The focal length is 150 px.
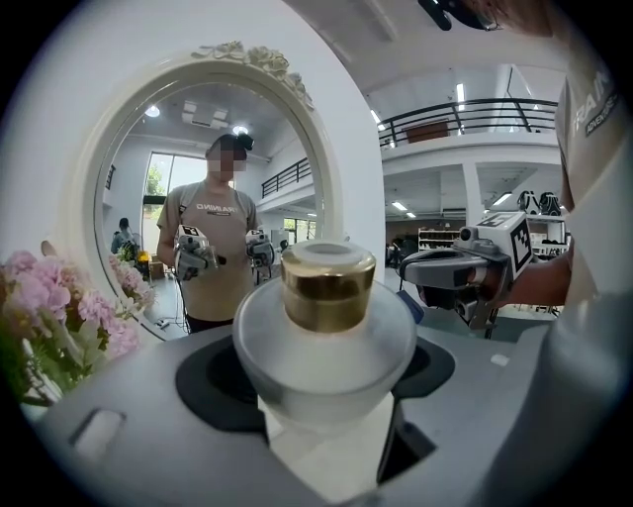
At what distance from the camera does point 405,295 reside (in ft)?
2.928

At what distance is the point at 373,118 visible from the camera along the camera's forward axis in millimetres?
804

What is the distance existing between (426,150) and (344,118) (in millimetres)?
2369

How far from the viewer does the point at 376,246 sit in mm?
748

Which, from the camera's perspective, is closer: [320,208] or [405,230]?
[320,208]

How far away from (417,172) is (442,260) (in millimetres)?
2941

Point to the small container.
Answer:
(326,328)

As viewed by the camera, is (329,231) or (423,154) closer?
(329,231)

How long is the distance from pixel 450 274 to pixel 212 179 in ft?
2.806

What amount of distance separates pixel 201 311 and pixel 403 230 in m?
5.759

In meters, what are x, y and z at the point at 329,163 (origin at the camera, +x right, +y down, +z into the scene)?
(0.029, -0.225, 0.354)

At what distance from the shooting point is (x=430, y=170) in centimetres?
201.7

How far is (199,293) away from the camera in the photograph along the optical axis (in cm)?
52.2

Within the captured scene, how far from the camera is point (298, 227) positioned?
5.599 m

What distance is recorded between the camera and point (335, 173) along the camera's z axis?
37.2 cm

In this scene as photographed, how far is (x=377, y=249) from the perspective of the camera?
2.495 feet

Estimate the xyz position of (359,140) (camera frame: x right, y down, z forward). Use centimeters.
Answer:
(17.8, -48.4, 55.4)

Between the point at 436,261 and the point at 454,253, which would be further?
the point at 454,253
